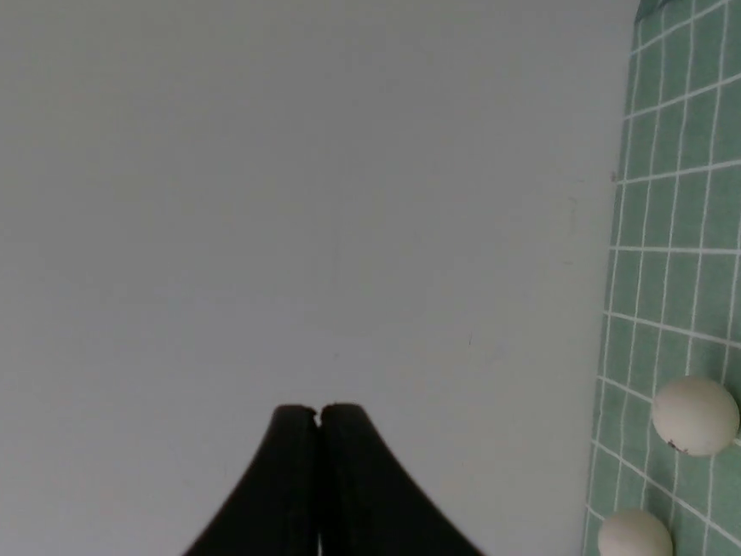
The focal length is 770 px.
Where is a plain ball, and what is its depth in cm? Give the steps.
Pixel: (695, 409)
Endpoints: (661, 437), (730, 395)
Size in pixels = sqrt((730 - 661)**2 + (437 - 395)**2) = 81 px
Actual size ~ 3.9 cm
Depth = focal length * actual size / size in pixels = 770 * 3.9 / 81 = 37.1 cm
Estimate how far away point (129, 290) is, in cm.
56.9
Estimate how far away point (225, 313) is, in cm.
57.2
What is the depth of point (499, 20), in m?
0.575
